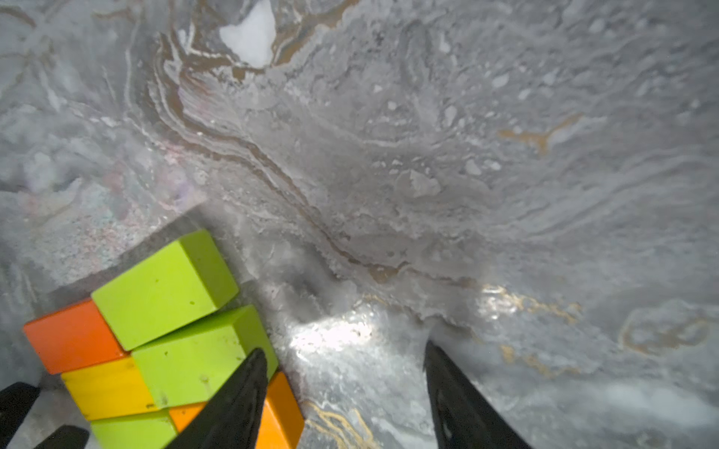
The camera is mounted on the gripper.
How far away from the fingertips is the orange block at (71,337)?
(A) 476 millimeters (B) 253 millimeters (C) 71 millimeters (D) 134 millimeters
D
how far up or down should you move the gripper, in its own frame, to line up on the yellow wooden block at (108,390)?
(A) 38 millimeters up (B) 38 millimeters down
B
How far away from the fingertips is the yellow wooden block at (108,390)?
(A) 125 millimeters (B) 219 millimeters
A
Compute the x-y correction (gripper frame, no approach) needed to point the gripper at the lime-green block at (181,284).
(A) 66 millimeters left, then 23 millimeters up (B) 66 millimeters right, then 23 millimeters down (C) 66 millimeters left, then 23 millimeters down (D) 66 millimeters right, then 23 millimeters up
A
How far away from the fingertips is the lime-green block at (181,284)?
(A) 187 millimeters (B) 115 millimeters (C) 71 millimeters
C
